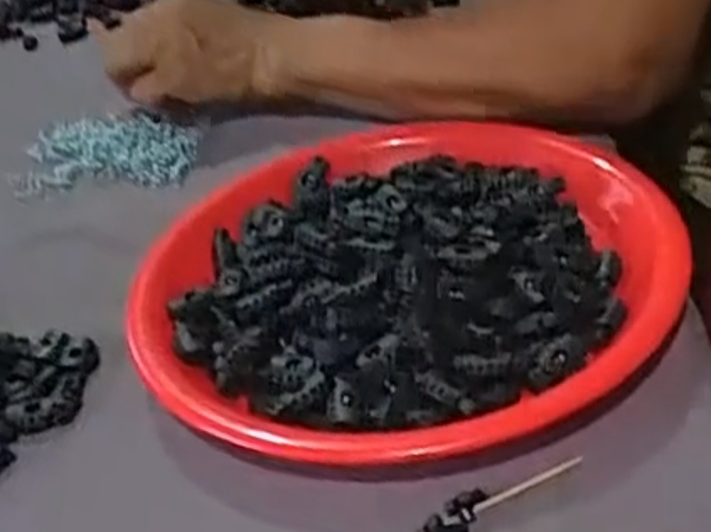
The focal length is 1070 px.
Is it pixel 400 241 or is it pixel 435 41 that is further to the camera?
pixel 435 41

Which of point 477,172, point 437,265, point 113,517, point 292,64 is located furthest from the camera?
point 292,64

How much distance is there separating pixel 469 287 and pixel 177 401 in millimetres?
138

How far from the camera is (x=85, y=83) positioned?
2.849 feet

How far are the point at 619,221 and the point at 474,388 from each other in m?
0.133

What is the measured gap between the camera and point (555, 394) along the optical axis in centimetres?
41.7

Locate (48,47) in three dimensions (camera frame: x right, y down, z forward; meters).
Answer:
(-0.241, -0.171, 0.864)

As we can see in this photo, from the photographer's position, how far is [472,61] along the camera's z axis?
1.956ft

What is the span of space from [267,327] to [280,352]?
1.7cm

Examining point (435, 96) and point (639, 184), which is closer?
point (639, 184)

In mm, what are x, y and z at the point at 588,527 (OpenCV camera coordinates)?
(87, 97, 393)

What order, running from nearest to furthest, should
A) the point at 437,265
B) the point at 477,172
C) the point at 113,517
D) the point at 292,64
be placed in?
1. the point at 113,517
2. the point at 437,265
3. the point at 477,172
4. the point at 292,64

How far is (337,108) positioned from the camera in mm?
669

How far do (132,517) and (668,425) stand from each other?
218 millimetres

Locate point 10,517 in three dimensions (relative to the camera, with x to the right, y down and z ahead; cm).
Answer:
(-14.0, 10.3, 44.4)

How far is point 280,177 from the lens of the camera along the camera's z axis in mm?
589

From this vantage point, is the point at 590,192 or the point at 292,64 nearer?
the point at 590,192

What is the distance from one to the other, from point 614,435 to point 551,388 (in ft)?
0.102

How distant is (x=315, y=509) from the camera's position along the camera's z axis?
1.380 ft

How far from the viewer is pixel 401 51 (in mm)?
624

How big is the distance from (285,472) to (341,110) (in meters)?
0.298

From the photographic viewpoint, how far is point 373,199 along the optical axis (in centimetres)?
53.5

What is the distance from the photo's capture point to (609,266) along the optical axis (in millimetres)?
497
